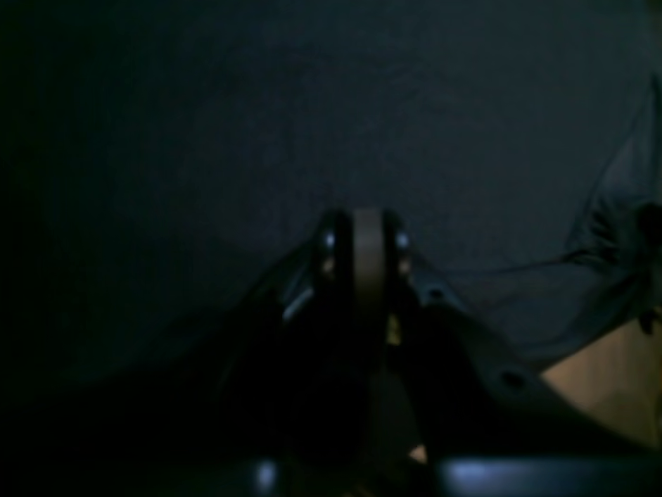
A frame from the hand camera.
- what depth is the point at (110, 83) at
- roughly 6.5 inches
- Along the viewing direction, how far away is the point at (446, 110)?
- roughly 10.1 inches
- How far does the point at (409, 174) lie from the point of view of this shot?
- roughly 9.4 inches
